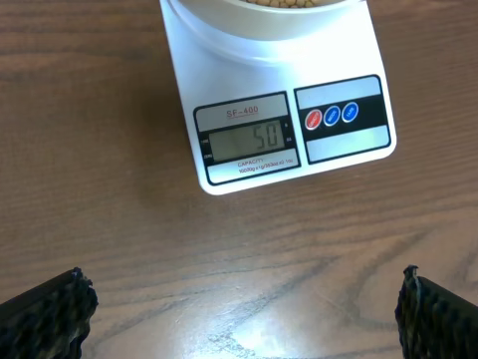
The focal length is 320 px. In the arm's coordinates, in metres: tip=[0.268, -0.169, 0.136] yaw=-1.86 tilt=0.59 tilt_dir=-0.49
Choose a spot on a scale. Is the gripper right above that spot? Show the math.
Scale: at (287, 106)
Where the gripper would land: (220, 248)
Gap right in the image ≈ 0.044 m
Gap up in the image ≈ 0.102 m
Image right, in the arm's axes = (cos(yaw), sin(yaw)) = (cos(-1.86), sin(-1.86)) = (-0.285, -0.958)
Image up, in the arm's axes = (-sin(yaw), cos(yaw)) = (0.958, -0.285)
Move = gap right * image right + gap up * image up = 0.044 * (-0.285, -0.958) + 0.102 * (0.958, -0.285) = (0.085, -0.071) m
Goal = tip + move = (0.268, -0.169) + (0.085, -0.071) = (0.353, -0.240) m
Length of the move = sqrt(0.085^2 + (-0.071)^2) = 0.111 m
Lined up (within 0.02 m)? 0.111 >= 0.02, so no
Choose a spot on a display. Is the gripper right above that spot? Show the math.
Display: at (249, 140)
Where the gripper would land: (220, 248)
Gap right in the image ≈ 0.018 m
Gap up in the image ≈ 0.077 m
Image right, in the arm's axes = (cos(yaw), sin(yaw)) = (cos(-1.86), sin(-1.86)) = (-0.285, -0.958)
Image up, in the arm's axes = (-sin(yaw), cos(yaw)) = (0.958, -0.285)
Move = gap right * image right + gap up * image up = 0.018 * (-0.285, -0.958) + 0.077 * (0.958, -0.285) = (0.069, -0.039) m
Goal = tip + move = (0.268, -0.169) + (0.069, -0.039) = (0.337, -0.208) m
Length of the move = sqrt(0.069^2 + (-0.039)^2) = 0.079 m
Lined up (within 0.02 m)? 0.079 >= 0.02, so no
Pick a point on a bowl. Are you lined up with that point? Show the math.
Bowl: at (249, 20)
Where the gripper would land: (220, 248)
Gap right in the image ≈ 0.007 m
Gap up in the image ≈ 0.120 m
Image right, in the arm's axes = (cos(yaw), sin(yaw)) = (cos(-1.86), sin(-1.86)) = (-0.285, -0.958)
Image up, in the arm's axes = (-sin(yaw), cos(yaw)) = (0.958, -0.285)
Move = gap right * image right + gap up * image up = 0.007 * (-0.285, -0.958) + 0.120 * (0.958, -0.285) = (0.113, -0.041) m
Goal = tip + move = (0.268, -0.169) + (0.113, -0.041) = (0.381, -0.210) m
Length of the move = sqrt(0.113^2 + (-0.041)^2) = 0.120 m
Lined up (within 0.02 m)? 0.120 >= 0.02, so no
